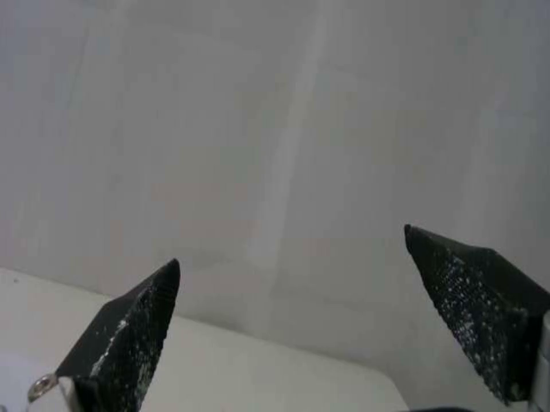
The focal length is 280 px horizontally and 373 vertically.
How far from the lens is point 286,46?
496 mm

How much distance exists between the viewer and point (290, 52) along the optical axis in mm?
497

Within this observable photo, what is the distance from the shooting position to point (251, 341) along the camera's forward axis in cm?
50.0

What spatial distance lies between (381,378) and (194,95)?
0.52m

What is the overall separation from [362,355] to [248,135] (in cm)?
37.3

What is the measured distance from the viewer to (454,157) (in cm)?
50.9

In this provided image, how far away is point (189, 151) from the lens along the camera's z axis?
495mm

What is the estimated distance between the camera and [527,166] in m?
0.50

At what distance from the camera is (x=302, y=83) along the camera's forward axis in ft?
1.64

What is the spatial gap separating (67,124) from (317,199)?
18.11 inches

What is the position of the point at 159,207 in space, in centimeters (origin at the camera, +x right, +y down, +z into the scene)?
(-20.6, -0.1, 49.4)

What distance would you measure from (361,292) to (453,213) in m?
0.20

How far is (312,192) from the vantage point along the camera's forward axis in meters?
0.51

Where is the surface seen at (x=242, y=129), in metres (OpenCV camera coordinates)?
(-0.060, -0.106, 0.499)

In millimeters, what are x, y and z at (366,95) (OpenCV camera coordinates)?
(165, -154, 504)

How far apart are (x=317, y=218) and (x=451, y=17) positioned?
35.6 cm

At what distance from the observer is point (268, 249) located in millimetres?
503

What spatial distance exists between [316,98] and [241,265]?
0.26m
